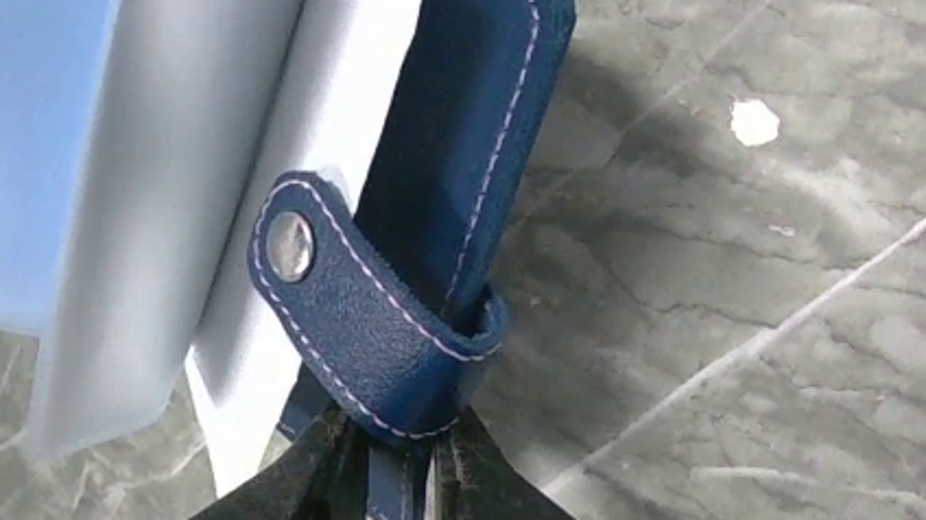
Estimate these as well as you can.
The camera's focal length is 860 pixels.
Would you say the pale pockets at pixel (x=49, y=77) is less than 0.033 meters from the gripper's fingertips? No
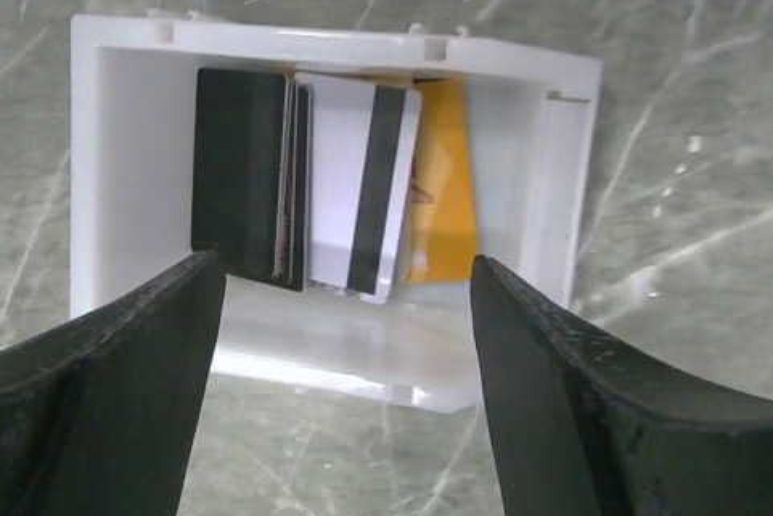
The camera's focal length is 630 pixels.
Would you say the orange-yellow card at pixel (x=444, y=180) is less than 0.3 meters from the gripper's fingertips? Yes
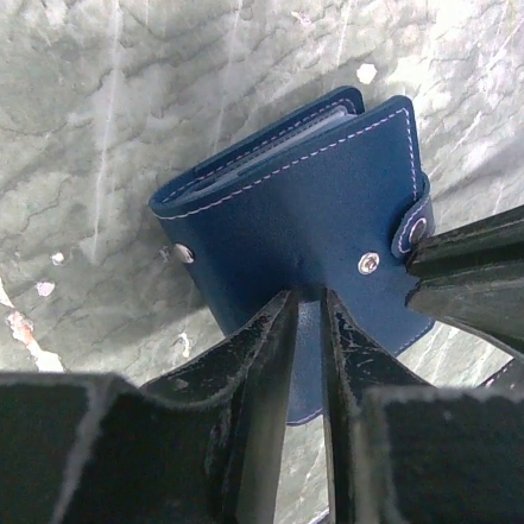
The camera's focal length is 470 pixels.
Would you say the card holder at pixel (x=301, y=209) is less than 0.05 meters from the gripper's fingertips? Yes
